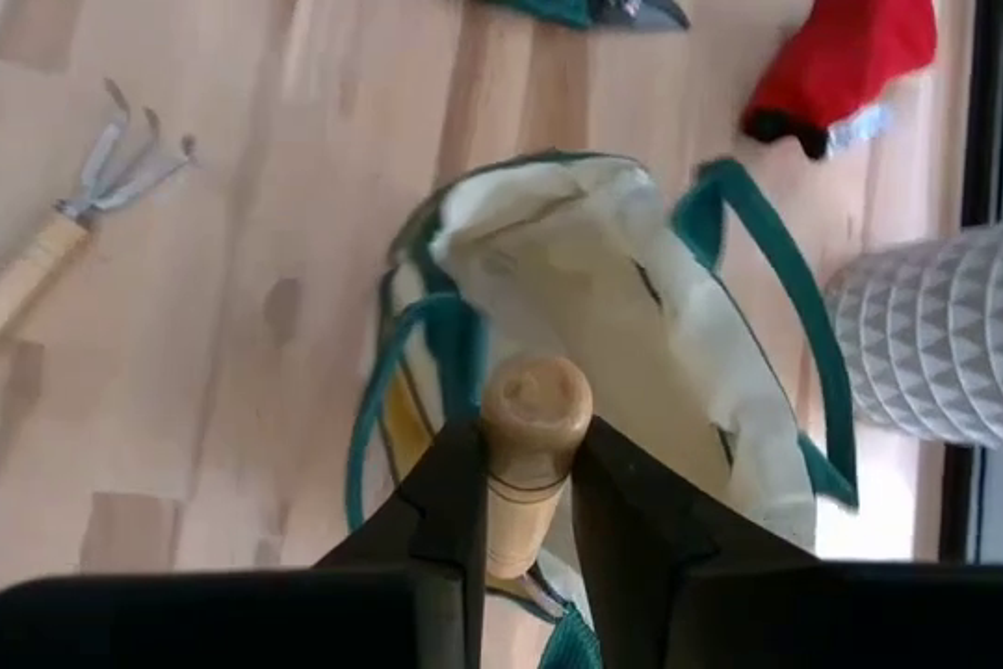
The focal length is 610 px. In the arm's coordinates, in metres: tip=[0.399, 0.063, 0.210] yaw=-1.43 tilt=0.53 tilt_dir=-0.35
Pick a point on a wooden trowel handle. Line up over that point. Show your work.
Wooden trowel handle: pixel (526, 446)
Where the gripper would land: (387, 412)
Error right in the picture ≈ -0.007 m, after correcting for the viewing angle (in raw pixels, the point is right of the landing spot)
Error up in the picture ≈ 0.000 m
Picture right, in the arm's axes = (cos(yaw), sin(yaw)) = (cos(-1.43), sin(-1.43)) = (0.140, -0.990)
Picture up, in the arm's axes = (-sin(yaw), cos(yaw)) = (0.990, 0.140)
Move = error right × picture right + error up × picture up = -0.007 × (0.140, -0.990) + 0.000 × (0.990, 0.140) = (-0.001, 0.007) m
Goal = tip + move = (0.399, 0.063) + (-0.001, 0.007) = (0.398, 0.070) m
Length of the move = √((-0.001)² + 0.007²) = 0.007 m
Lined up before the move (within 0.02 m)? 0.007 < 0.02, so yes
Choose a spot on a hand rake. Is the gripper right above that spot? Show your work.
Hand rake: pixel (43, 255)
Where the gripper would land: (387, 412)
Error right in the picture ≈ -0.156 m
Error up in the picture ≈ 0.070 m
Picture right, in the arm's axes = (cos(yaw), sin(yaw)) = (cos(-1.43), sin(-1.43)) = (0.140, -0.990)
Picture up, in the arm's axes = (-sin(yaw), cos(yaw)) = (0.990, 0.140)
Move = error right × picture right + error up × picture up = -0.156 × (0.140, -0.990) + 0.070 × (0.990, 0.140) = (0.047, 0.164) m
Goal = tip + move = (0.399, 0.063) + (0.047, 0.164) = (0.446, 0.227) m
Length of the move = √(0.047² + 0.164²) = 0.171 m
Lined up (within 0.02 m)? 0.171 ≥ 0.02, so no
